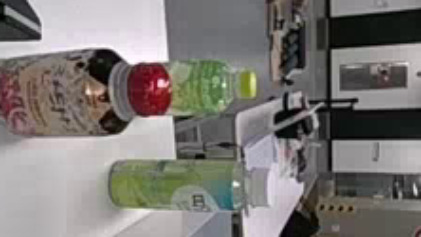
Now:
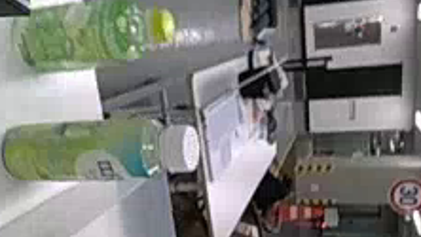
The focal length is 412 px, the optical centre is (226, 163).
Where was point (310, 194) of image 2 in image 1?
[330, 234]
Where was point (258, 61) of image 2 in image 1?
[292, 103]
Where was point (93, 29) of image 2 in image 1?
[192, 84]
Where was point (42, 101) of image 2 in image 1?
[136, 139]
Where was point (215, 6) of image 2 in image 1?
[248, 48]
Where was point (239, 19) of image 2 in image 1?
[270, 60]
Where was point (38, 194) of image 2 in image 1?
[127, 219]
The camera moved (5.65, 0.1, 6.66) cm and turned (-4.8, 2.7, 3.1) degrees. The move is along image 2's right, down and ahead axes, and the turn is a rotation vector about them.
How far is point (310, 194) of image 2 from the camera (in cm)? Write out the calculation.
In image 1: (330, 234)
Lens distortion: small
With the camera's turn undone = (330, 234) rotated by (4.8, -2.7, -3.1) degrees = (311, 193)
Shift in x = 311 - 310 = 1 px, too small to triangulate
Depth ≈ 823.5 cm
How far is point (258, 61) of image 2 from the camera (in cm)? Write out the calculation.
In image 1: (292, 103)
Lens distortion: small
With the camera's turn undone = (292, 103) rotated by (4.8, -2.7, -3.1) degrees = (269, 65)
Shift in x = 269 - 258 = 11 px
Pixels from centre = 269 - 226 = 43 px
Depth = (focal length · move right - pixels from centre · move ahead) / shift = (412 · 5.65 - 43 · 6.66) / 11 = (2327.8 - 286.38) / 11 = 2041.42 / 11 = 185.6 cm
